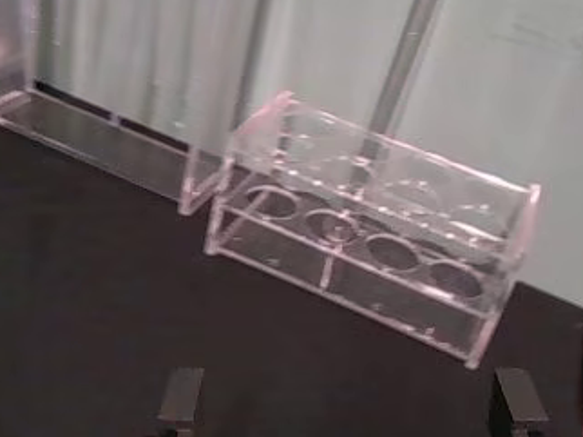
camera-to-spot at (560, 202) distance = 401 millimeters
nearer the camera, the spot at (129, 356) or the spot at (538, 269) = the spot at (129, 356)
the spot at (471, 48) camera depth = 380 millimeters
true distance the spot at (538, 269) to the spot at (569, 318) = 33 millimeters
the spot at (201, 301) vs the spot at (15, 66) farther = the spot at (15, 66)
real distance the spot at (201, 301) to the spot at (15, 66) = 211 millimeters
